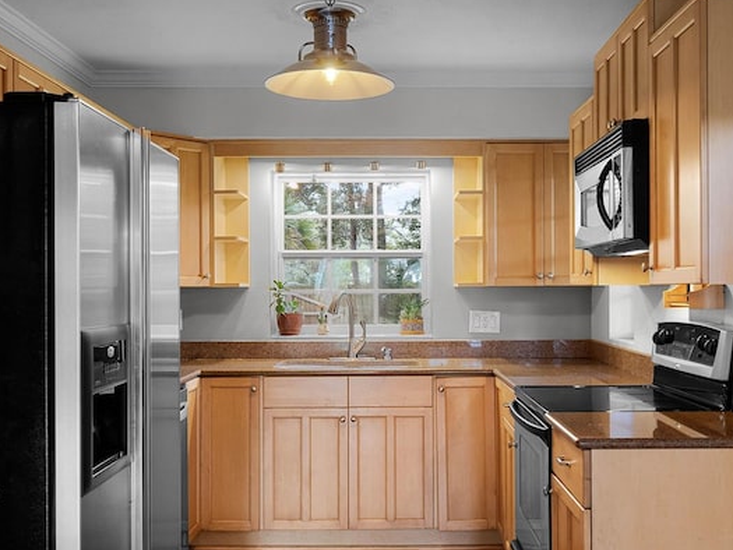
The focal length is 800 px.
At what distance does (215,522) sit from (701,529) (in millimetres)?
2554

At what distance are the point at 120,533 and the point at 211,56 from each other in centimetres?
243

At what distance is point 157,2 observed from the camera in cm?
316

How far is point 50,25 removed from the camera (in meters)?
3.45

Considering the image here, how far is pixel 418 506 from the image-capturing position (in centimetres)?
398

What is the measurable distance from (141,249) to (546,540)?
1575 millimetres

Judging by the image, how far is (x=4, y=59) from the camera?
2755mm

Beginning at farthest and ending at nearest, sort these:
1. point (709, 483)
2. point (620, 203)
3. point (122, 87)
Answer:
1. point (122, 87)
2. point (620, 203)
3. point (709, 483)

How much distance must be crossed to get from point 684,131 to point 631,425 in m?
0.86

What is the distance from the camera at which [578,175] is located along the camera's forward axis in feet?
10.2

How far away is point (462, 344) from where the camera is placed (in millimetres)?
4609

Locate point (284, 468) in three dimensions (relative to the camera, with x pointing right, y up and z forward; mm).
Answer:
(-409, -963, 3992)

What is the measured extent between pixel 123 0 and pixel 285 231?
183 cm

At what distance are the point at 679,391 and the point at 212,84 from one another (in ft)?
9.01

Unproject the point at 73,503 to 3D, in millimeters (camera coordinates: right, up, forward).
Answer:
(-704, -549, 1944)

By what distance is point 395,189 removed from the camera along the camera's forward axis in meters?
4.71

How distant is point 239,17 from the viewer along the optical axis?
10.8 ft

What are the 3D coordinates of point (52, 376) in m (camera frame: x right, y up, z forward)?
(-0.74, -0.24, 1.92)

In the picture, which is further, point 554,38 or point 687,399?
point 554,38

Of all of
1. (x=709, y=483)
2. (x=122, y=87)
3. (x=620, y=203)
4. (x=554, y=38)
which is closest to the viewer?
(x=709, y=483)

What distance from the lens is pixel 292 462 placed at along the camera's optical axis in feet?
13.1

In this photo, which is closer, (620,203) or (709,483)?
(709,483)

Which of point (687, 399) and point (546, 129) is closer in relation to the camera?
point (687, 399)
